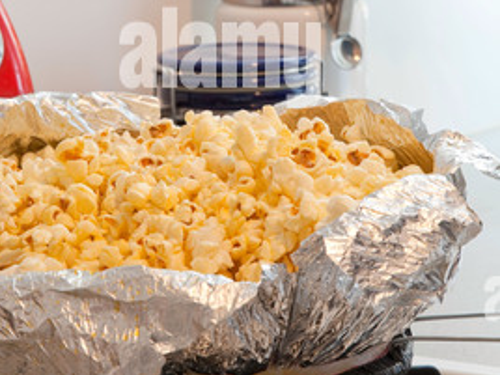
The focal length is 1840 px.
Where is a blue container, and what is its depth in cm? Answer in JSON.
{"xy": [234, 77], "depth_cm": 120.4}
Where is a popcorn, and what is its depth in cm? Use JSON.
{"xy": [166, 196], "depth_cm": 87.2}
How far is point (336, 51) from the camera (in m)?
1.433
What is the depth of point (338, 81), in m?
1.461
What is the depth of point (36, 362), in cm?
82.6
